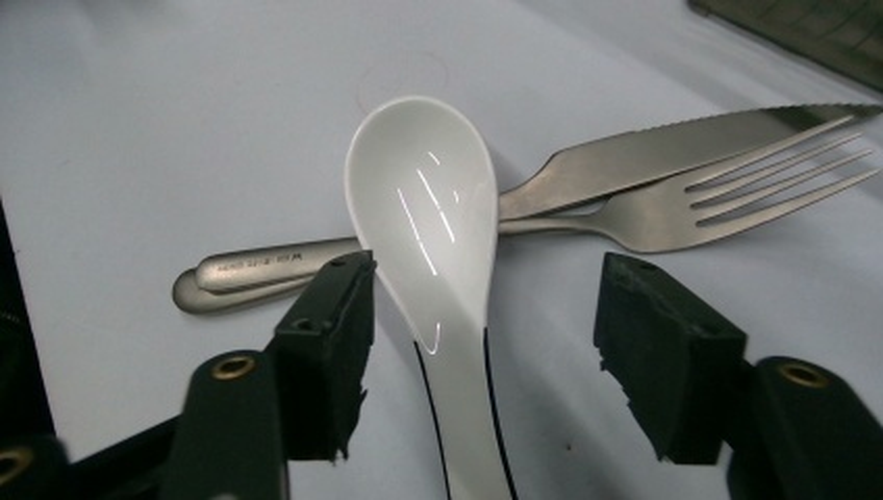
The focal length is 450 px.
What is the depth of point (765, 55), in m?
0.152
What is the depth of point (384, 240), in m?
0.110
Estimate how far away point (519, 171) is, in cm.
15.3
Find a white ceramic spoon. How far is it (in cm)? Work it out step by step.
Position in the image: (421, 182)
Endpoints: (415, 98), (435, 424)
Apparent size = sqrt((435 - 415)^2 + (424 - 98)^2) = 327 px
Physical size: about 8.4 cm
Depth = focal length * physical size / apparent size = 450 * 8.4 / 327 = 11.6 cm
